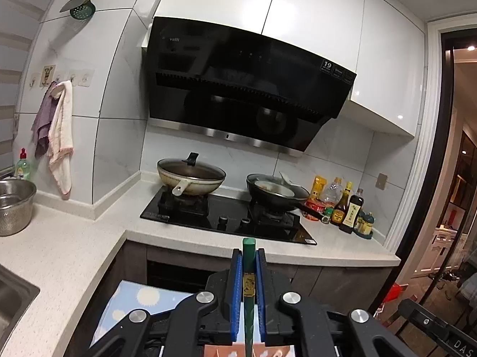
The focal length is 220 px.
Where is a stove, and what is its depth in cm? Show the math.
Pixel: (211, 212)
Endpoints: (149, 202), (303, 227)
Apparent size = √((303 - 149)² + (227 - 202)²) = 156 px
Physical size ≈ 72.6 cm
Depth = focal length × physical size / apparent size = 220 × 72.6 / 156 = 102.4 cm
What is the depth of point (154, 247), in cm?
71.6
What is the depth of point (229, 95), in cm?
96.9
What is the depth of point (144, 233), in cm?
68.1
